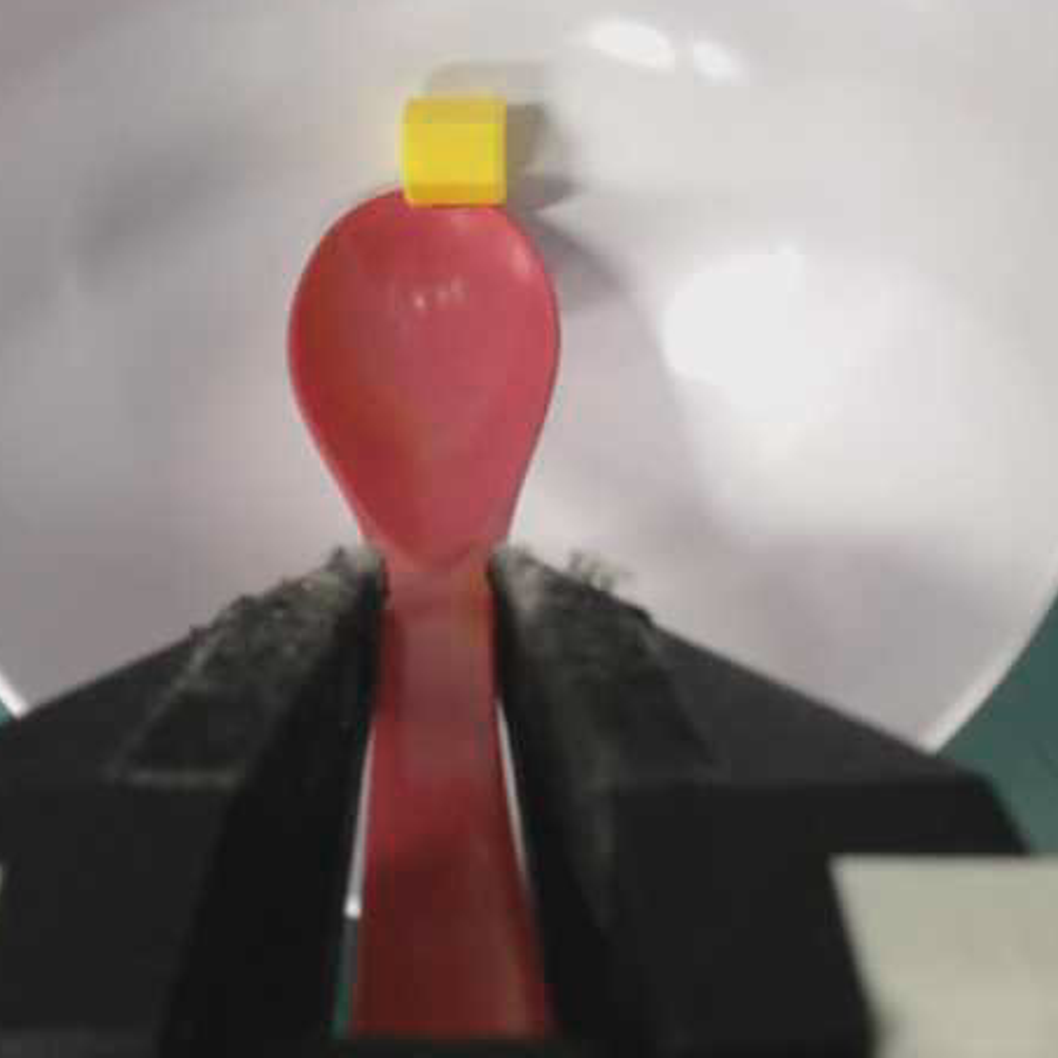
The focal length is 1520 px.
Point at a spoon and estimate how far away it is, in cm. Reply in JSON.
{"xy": [426, 384], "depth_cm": 18.6}
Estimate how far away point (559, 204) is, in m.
0.219
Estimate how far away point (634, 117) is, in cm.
21.4
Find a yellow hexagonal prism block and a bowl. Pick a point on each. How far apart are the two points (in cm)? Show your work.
Yellow hexagonal prism block: at (451, 148), depth ≈ 19.8 cm
Bowl: at (891, 524), depth ≈ 19.7 cm
Offset in the image plane ≈ 7.5 cm
Depth offset = 19.8 − 19.7 = 0.1 cm
Total distance = √(offset in the image plane² + depth offset²) = √(7.5² + 0.1²) = 7.5 cm
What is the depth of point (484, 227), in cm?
19.8
